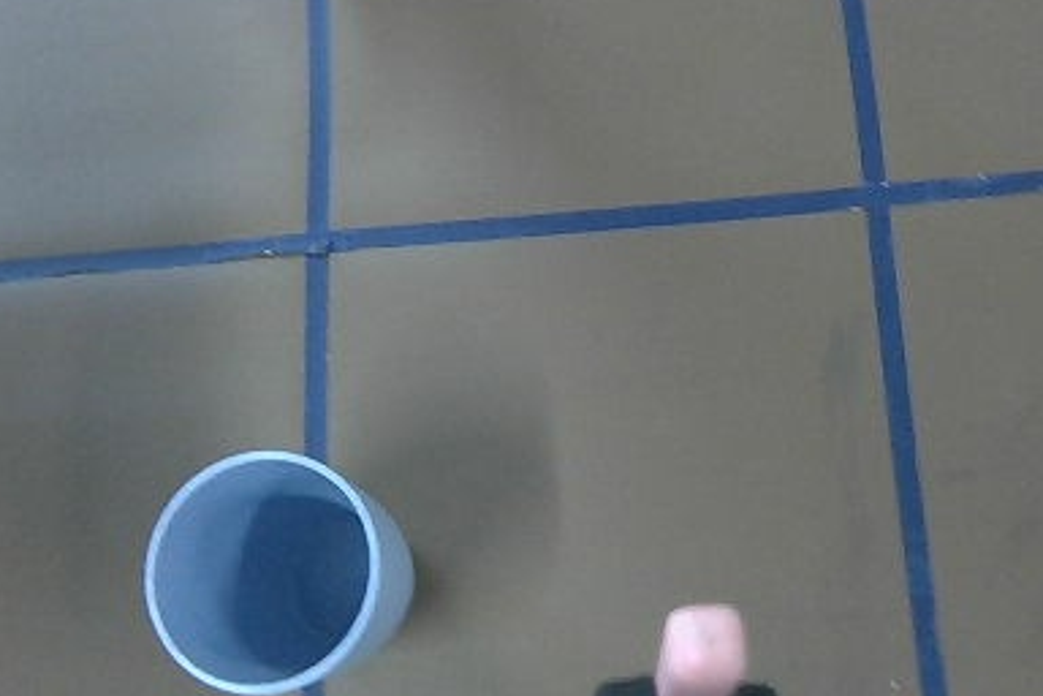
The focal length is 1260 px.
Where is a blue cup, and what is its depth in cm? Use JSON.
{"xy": [275, 564], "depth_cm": 50.8}
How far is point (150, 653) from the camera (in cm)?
52.0
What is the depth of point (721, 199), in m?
0.54
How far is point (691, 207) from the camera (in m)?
0.54
